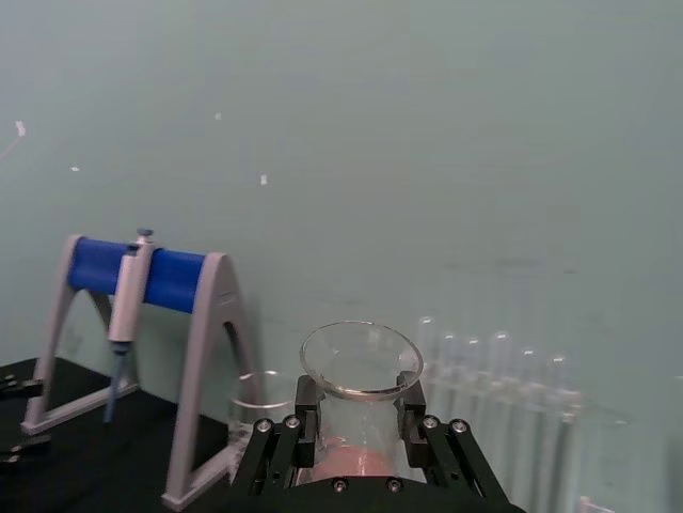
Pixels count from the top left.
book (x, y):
no book in this image
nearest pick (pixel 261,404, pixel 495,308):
pixel 495,308
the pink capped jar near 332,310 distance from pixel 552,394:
can't see any pink capped jar
